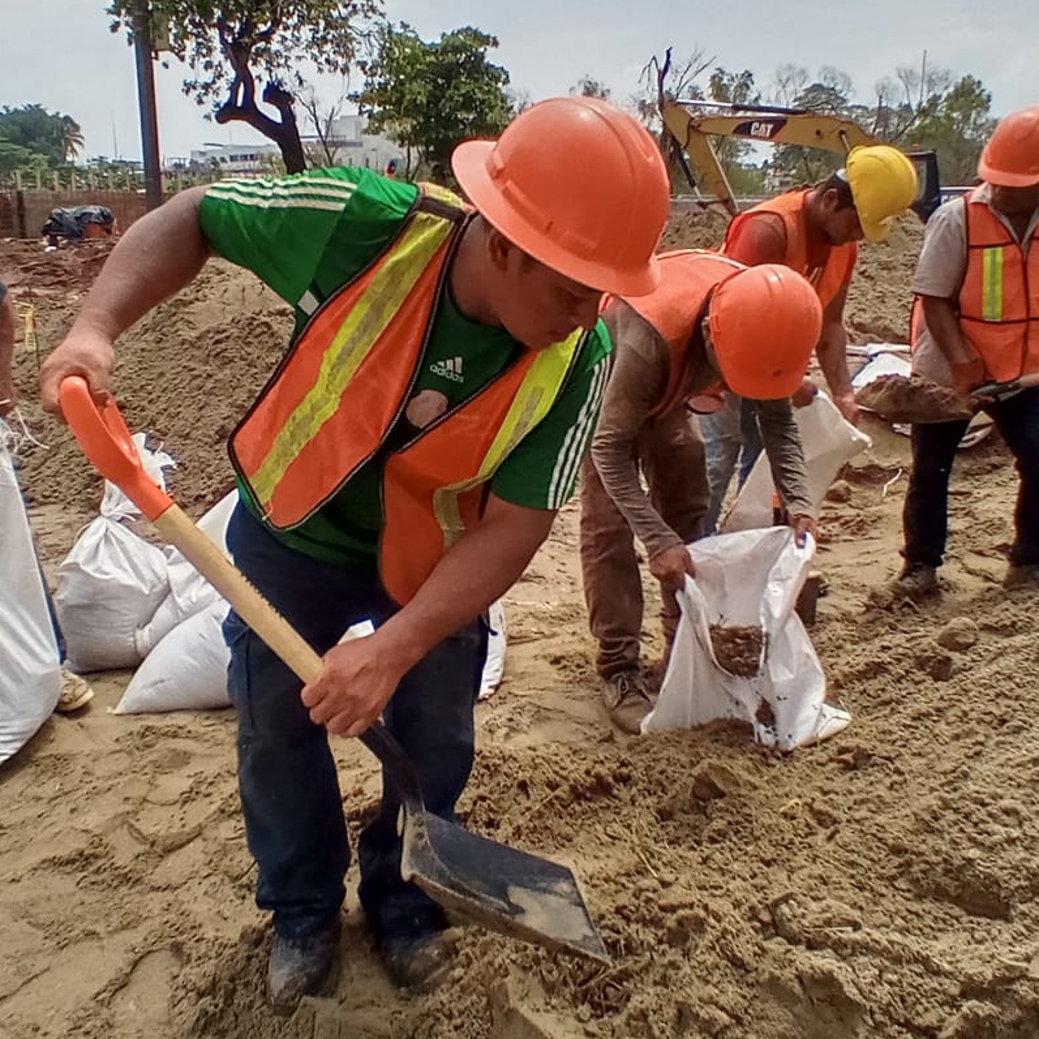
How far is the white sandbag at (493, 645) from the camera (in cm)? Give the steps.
Edge pixels: (500, 602), (490, 698)
True span: about 31.2 cm
Span in pixels = sqrt((500 - 490)^2 + (698 - 602)^2) = 97 px
Focal length: about 980 px
Distance = focal length * true span / span in pixels = 980 * 31.2 / 97 = 315.2 cm
